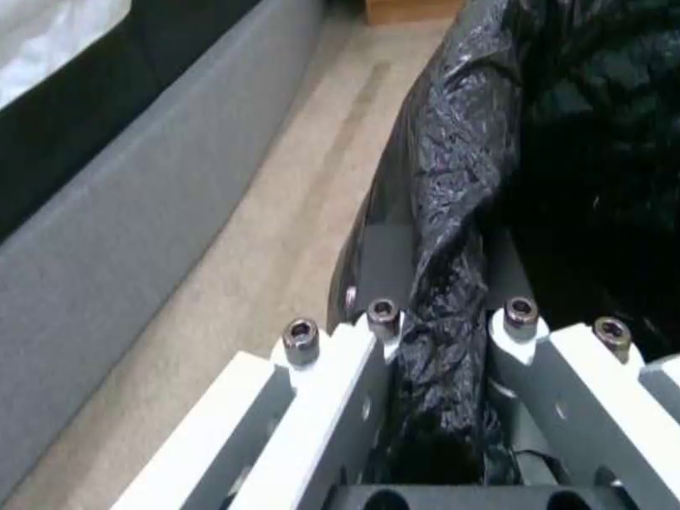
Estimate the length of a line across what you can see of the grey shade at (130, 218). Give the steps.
Actual span ≈ 18.5 cm
Edges: (77, 175), (190, 267)
Span in the image = √((190 − 77)² + (267 − 175)²) = 146 px
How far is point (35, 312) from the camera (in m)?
0.442
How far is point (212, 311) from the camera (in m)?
0.581
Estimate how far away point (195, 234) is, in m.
0.639
